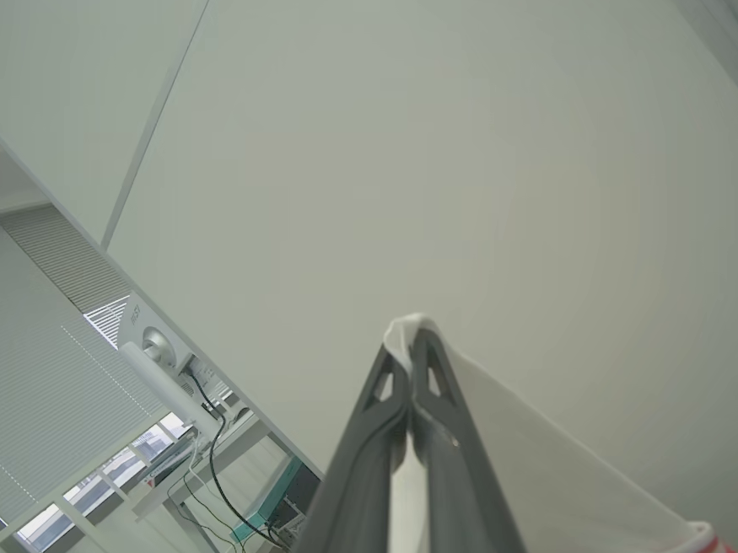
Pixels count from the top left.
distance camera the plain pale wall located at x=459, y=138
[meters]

0.536 m.

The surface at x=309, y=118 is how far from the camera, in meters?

0.619 m.

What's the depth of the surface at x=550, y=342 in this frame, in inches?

22.4 in.

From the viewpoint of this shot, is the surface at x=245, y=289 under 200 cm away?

Yes.

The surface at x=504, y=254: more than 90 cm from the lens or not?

No.

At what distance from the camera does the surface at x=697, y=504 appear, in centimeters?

55.2 cm.

